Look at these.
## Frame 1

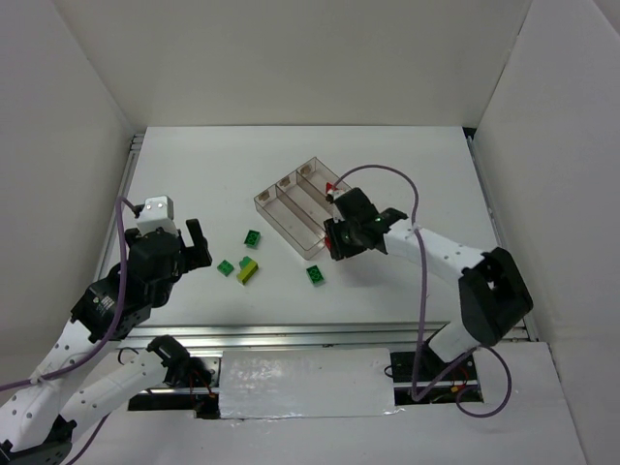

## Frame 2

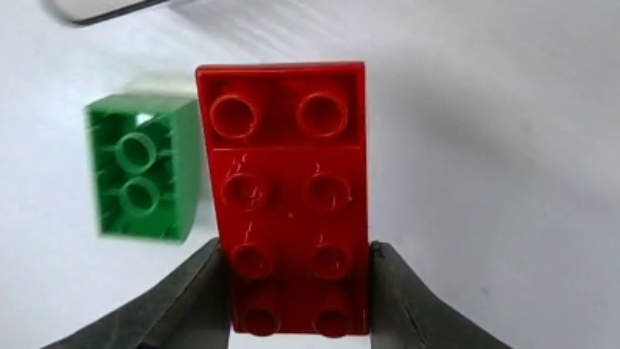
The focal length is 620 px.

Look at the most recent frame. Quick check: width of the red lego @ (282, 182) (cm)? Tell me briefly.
Just about 3.3cm.
